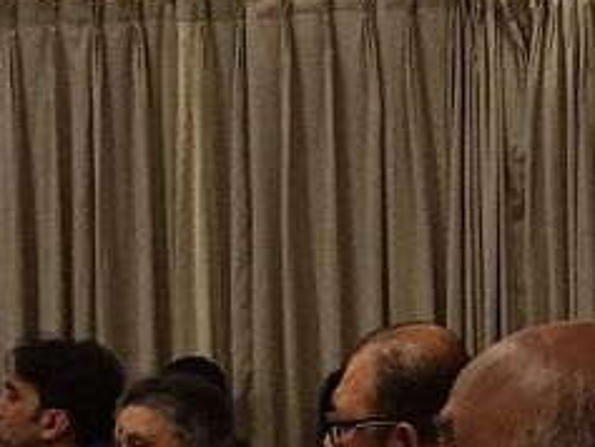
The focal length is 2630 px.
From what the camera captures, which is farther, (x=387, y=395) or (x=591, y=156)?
(x=591, y=156)

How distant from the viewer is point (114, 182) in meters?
7.70

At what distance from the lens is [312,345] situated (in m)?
7.49

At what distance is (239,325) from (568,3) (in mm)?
1526

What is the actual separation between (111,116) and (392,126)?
0.87 m

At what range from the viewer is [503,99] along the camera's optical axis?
277 inches

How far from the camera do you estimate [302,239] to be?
24.7ft

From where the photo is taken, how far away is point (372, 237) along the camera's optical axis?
7.39m

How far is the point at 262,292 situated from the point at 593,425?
5.14m

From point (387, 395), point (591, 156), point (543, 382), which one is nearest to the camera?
point (543, 382)

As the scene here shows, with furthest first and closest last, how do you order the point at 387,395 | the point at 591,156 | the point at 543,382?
the point at 591,156, the point at 387,395, the point at 543,382

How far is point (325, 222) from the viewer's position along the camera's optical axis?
7.45m

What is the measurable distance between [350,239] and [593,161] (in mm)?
1233

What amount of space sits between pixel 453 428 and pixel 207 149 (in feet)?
17.0

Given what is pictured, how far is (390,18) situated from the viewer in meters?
7.39

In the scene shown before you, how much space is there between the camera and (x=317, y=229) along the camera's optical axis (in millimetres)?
7479

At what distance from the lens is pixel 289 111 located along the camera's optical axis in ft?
24.5

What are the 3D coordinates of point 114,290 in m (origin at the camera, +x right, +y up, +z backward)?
(-0.53, -0.19, -7.68)

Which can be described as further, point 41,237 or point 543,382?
point 41,237

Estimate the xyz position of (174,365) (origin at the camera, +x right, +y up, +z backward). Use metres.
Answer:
(-0.33, -0.38, -7.14)

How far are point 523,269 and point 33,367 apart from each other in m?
1.31

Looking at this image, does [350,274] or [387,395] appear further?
[350,274]

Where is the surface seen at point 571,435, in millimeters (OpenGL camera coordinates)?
(246, -191, -2359)
